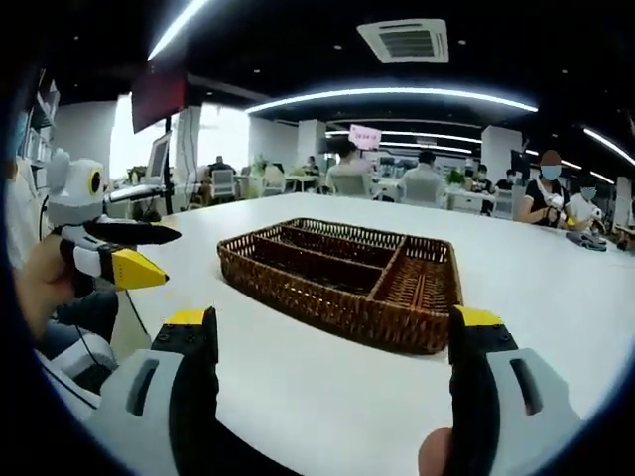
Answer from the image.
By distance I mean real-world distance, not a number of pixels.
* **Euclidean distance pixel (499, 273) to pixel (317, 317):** 0.38 meters
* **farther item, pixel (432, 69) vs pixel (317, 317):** pixel (432, 69)
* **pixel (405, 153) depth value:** 4.60 meters
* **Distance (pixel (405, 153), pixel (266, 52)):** 3.70 meters
